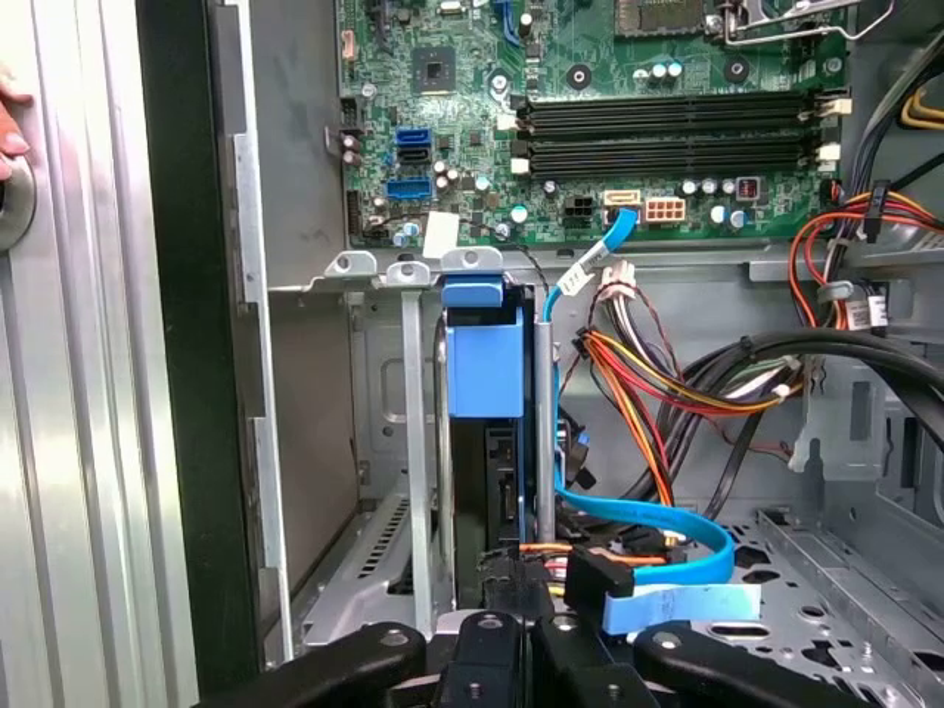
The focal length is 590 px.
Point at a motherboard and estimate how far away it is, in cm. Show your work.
Location: (528, 118)
Edges: (341, 123), (838, 123)
Size in pixels = 838 - 341 = 497 px
Real size: about 23.9 cm
Depth = focal length * real size / size in pixels = 590 * 23.9 / 497 = 28.4 cm
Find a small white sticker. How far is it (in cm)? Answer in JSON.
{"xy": [440, 239], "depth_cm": 24.7}
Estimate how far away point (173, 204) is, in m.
0.151
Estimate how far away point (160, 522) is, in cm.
35.6
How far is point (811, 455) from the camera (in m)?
0.264
